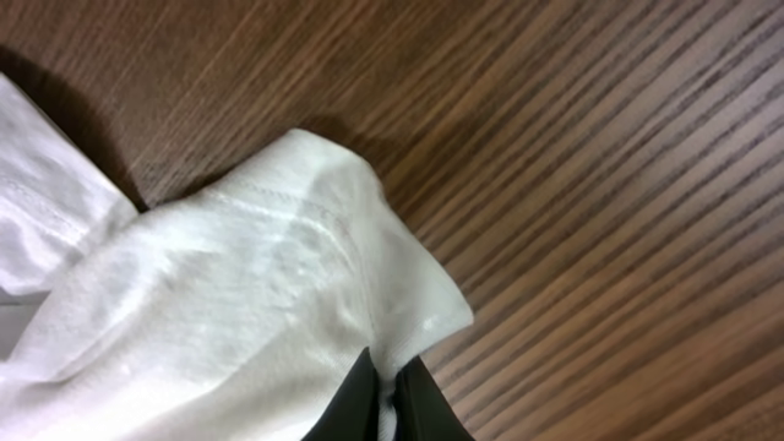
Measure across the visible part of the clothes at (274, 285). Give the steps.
Physical size ≈ 12.7 cm
Endpoints: (60, 285), (455, 285)
Apparent size = 455 - 60 = 395 px
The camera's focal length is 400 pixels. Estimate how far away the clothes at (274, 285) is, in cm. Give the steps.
Depth = focal length × physical size / apparent size = 400 × 12.7 / 395 = 12.9 cm
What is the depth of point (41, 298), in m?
0.14
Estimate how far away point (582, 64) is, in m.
0.10
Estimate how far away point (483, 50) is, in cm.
10.3
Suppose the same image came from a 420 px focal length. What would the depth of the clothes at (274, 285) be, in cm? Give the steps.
Depth = focal length × physical size / apparent size = 420 × 12.7 / 395 = 13.5 cm
